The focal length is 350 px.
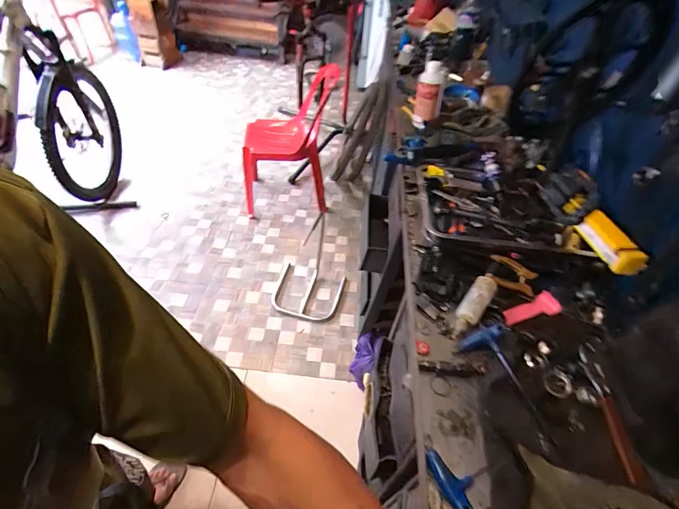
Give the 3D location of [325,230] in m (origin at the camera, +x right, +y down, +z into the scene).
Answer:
(-0.080, -0.139, 2.079)

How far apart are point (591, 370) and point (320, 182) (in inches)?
74.70

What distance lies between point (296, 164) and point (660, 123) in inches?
80.28

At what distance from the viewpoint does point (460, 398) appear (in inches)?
22.85

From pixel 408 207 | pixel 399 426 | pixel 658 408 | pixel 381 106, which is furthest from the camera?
pixel 381 106

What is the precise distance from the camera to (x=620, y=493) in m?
0.49

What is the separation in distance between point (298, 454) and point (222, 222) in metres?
1.96

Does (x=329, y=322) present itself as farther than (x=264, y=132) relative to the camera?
No

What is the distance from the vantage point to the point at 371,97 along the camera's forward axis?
2.32 metres

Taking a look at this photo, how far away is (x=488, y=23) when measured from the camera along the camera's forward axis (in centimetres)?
150.8

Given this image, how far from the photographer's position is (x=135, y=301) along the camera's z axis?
240mm

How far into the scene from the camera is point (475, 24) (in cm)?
148.5

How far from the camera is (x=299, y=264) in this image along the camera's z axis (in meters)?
1.96

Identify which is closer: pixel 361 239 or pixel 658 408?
pixel 658 408

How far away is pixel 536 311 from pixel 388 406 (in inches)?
16.34

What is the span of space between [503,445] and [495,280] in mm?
302

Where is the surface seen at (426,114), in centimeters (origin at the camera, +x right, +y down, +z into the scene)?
(29.0, -46.8, 118.4)

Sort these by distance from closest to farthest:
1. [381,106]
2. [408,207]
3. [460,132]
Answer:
[408,207]
[460,132]
[381,106]

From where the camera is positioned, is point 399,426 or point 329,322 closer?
point 399,426

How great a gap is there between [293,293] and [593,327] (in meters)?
1.28

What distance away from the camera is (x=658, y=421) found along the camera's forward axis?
20.70 inches

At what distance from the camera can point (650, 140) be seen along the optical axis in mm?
644

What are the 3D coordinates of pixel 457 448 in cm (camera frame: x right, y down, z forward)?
(17.5, 28.8, 52.7)
